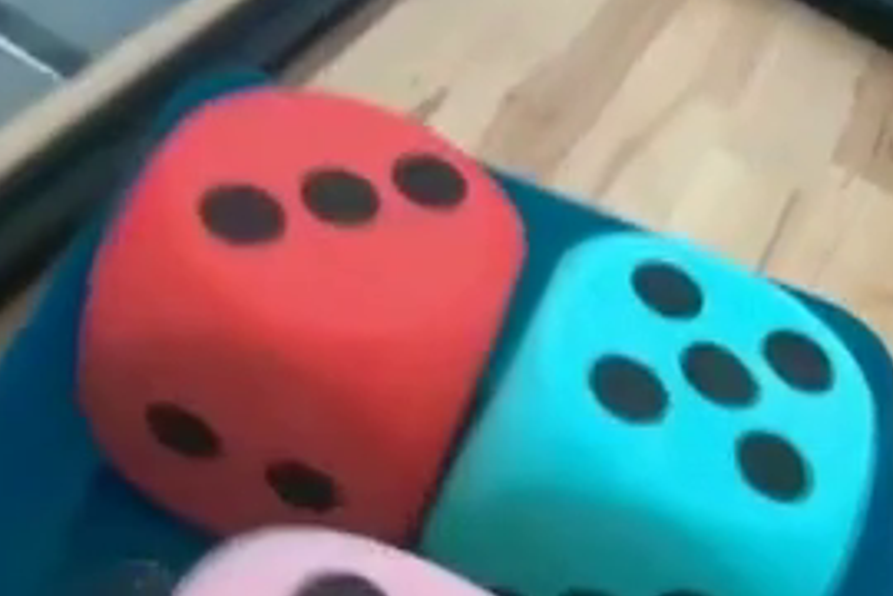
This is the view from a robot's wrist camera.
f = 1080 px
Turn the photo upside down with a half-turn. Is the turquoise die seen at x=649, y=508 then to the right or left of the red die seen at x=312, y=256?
left
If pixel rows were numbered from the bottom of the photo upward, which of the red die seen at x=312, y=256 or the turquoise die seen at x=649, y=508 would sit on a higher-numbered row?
the red die
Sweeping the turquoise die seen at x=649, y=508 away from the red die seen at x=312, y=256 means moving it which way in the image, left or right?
right
